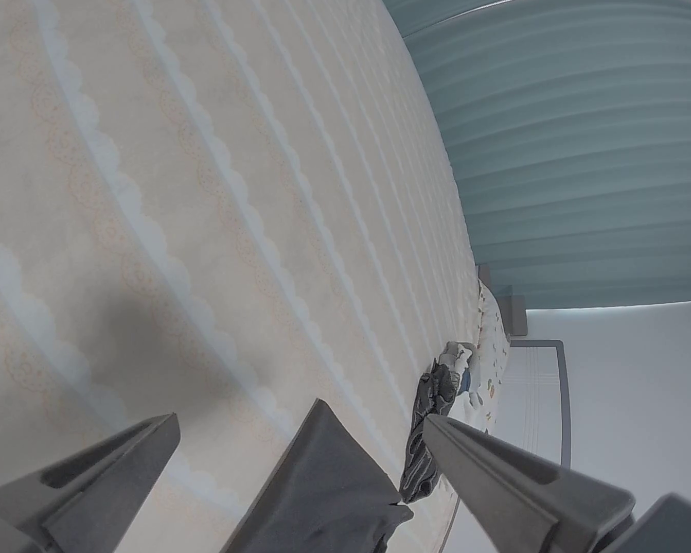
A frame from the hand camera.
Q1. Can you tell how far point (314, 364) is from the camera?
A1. ~9.3 inches

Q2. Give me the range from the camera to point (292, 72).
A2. ~9.9 inches

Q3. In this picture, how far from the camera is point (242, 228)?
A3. ~7.2 inches

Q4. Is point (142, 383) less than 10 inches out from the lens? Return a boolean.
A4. true

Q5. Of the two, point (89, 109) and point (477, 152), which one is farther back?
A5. point (477, 152)

